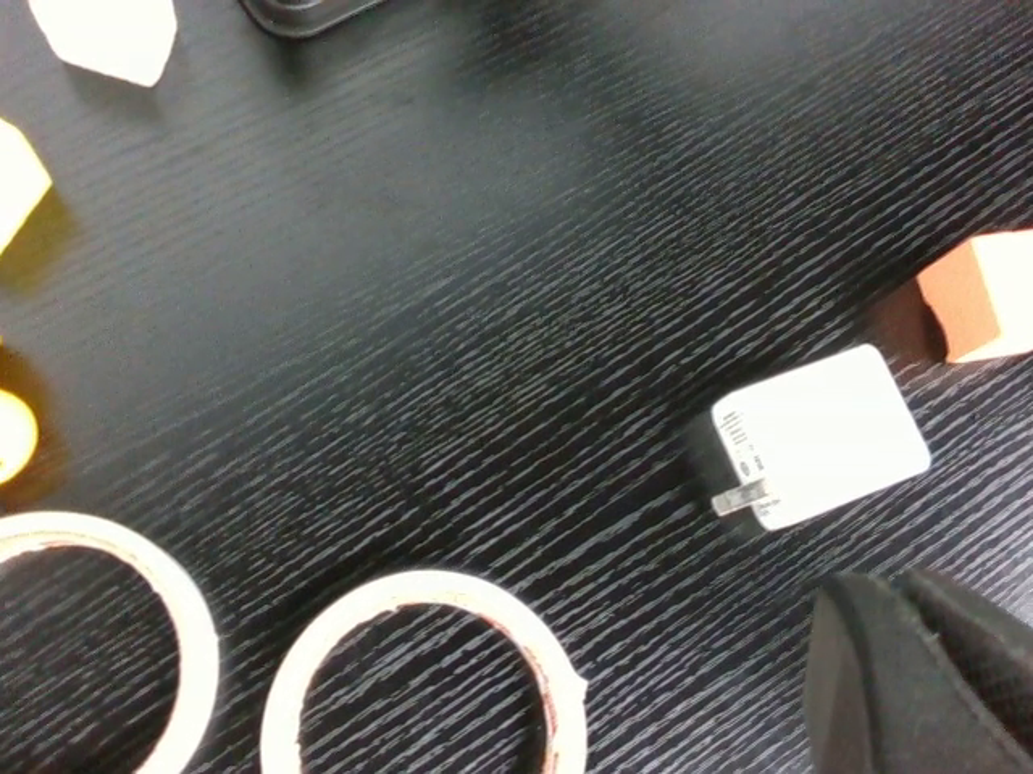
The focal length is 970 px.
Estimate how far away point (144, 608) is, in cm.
30.3
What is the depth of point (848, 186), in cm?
37.8
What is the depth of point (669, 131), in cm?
37.6
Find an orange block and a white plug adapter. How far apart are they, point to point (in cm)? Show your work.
Orange block: pixel (982, 295), depth ~ 33.8 cm
White plug adapter: pixel (819, 436), depth ~ 31.6 cm
Offset in the image plane ~ 7.9 cm
Depth offset = 33.8 - 31.6 = 2.2 cm
Distance = sqrt(offset in the image plane**2 + depth offset**2) = sqrt(7.9**2 + 2.2**2) = 8.2 cm
